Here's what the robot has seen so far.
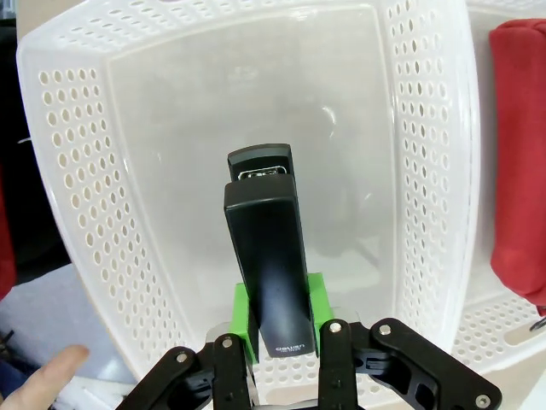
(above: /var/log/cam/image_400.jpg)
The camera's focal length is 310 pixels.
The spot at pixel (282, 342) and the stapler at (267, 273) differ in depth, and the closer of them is the stapler at (267, 273).
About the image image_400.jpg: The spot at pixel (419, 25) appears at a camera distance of 124 mm.
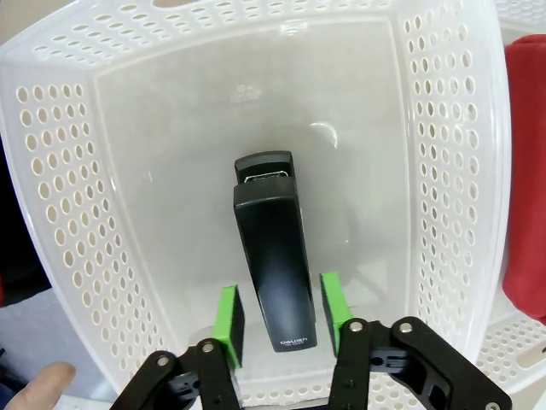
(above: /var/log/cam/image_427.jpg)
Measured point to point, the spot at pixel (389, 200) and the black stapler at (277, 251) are 87 mm apart.
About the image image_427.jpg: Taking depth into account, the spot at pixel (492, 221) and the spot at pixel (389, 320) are 128 mm apart.
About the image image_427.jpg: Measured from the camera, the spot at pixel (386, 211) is 186 mm away.
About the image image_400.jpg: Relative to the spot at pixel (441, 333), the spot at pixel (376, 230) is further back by 44 mm.
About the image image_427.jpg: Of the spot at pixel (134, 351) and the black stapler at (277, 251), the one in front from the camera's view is the black stapler at (277, 251).
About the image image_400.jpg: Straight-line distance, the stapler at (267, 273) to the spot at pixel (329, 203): 101 mm.
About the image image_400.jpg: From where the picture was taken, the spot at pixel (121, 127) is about 189 mm away.
